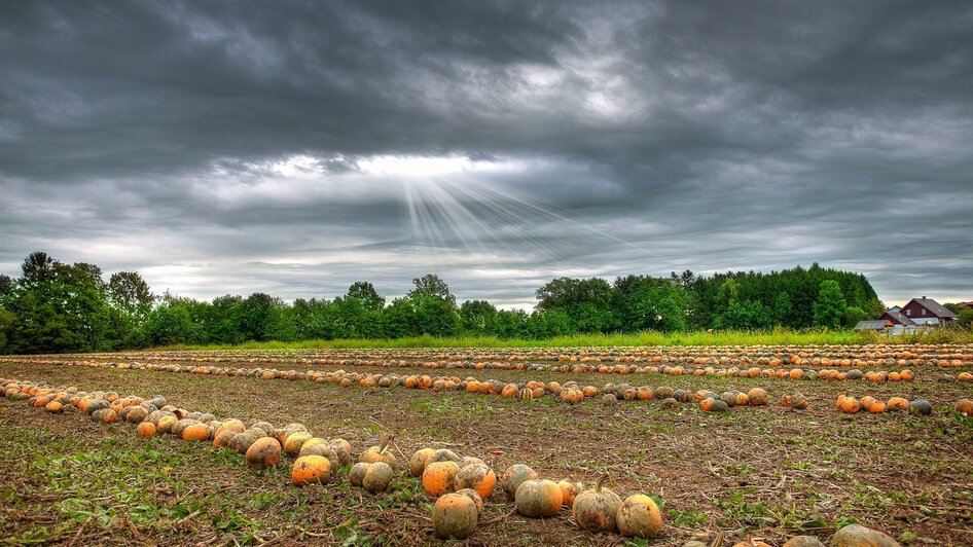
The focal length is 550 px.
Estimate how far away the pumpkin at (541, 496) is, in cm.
401.6
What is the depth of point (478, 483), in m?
4.336
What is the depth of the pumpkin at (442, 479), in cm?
450.0
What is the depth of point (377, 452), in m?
4.957
